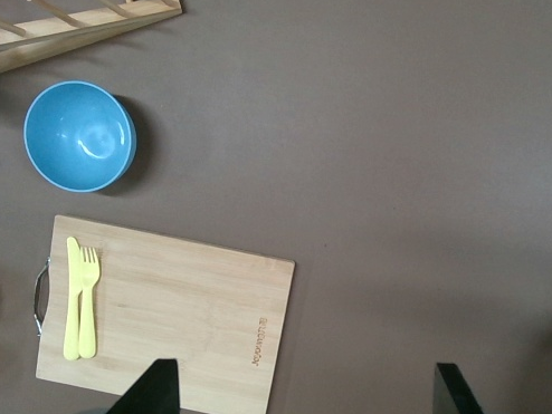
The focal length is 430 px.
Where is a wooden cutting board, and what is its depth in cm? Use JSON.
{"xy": [202, 305], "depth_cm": 59.2}
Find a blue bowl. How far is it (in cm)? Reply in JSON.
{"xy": [78, 132], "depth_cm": 56.4}
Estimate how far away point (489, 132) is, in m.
0.57
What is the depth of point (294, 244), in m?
0.59
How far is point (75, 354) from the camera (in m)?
0.60
